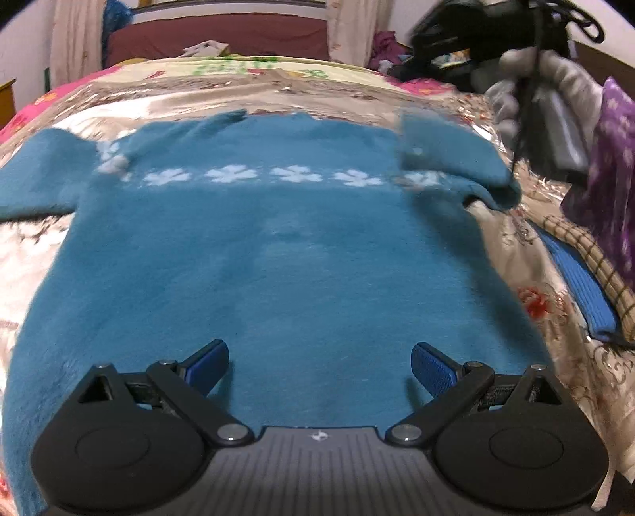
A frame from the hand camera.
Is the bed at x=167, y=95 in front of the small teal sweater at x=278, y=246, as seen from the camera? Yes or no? No
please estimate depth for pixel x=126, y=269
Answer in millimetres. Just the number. 184
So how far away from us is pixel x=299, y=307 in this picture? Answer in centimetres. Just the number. 19
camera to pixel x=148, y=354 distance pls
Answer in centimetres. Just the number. 15
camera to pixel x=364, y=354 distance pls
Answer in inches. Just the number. 7
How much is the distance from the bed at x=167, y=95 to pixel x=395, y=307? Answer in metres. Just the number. 0.55
